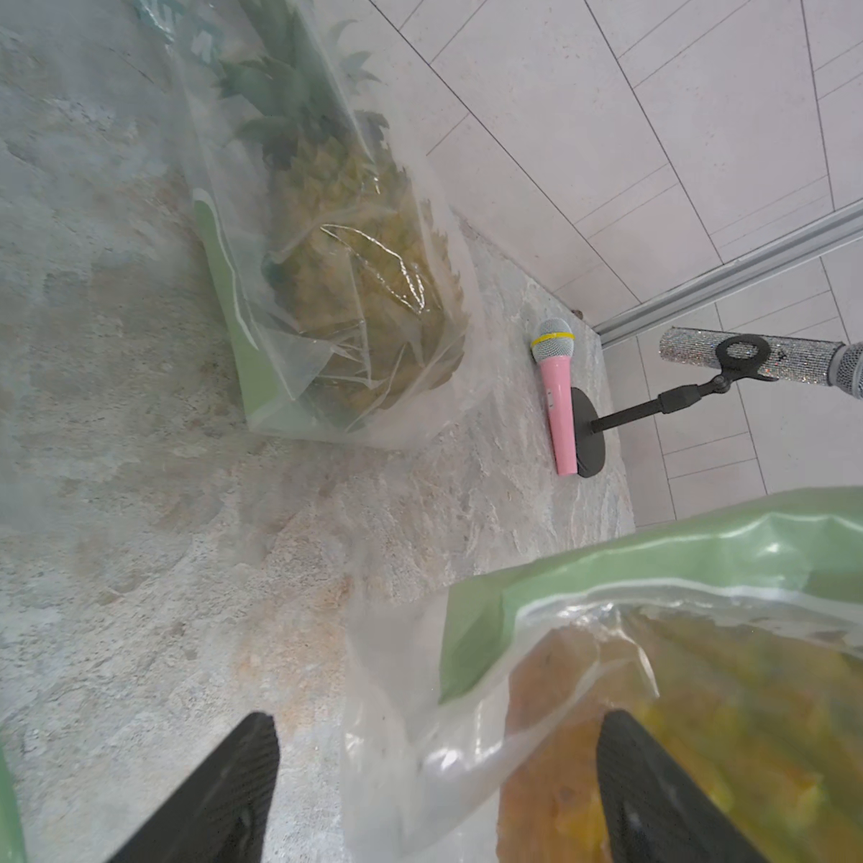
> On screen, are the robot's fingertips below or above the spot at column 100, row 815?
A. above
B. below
A
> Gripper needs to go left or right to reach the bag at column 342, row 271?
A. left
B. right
A
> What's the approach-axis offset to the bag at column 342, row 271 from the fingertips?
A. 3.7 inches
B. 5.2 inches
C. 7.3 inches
C
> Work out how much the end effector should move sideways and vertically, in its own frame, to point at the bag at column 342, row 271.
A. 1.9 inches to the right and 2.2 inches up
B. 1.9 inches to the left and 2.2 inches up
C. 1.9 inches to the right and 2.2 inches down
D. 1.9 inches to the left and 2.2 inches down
B
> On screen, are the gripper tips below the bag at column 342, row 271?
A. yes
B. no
A
